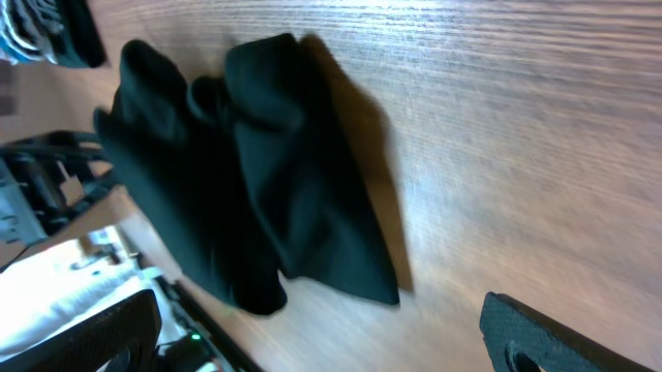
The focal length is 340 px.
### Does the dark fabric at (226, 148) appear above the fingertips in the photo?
Yes

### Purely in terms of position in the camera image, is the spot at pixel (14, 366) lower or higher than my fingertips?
Lower

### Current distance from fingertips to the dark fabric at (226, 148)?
Approximately 12.6 cm

